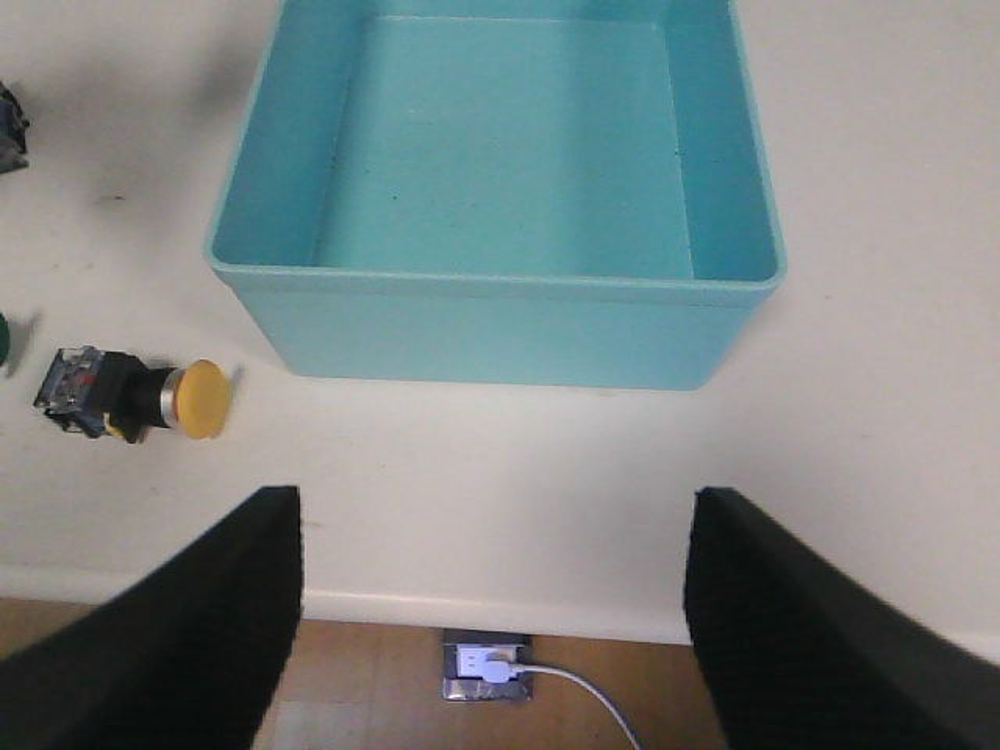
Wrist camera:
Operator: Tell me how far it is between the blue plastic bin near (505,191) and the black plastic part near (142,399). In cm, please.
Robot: Straight line: 23.1cm.
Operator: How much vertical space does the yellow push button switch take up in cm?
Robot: Its top is 3.4cm up.
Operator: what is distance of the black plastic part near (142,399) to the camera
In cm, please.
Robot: The black plastic part near (142,399) sits about 36.3cm away.
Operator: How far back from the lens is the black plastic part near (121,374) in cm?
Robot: Its depth is about 36.7cm.
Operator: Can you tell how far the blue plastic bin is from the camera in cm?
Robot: Depth: 46.2cm.
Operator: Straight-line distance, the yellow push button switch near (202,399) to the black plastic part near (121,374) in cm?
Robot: 4.0cm
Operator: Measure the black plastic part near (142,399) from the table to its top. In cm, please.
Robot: It stands 3.1cm high.
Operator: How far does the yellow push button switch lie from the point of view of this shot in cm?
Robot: The depth is 36.5cm.
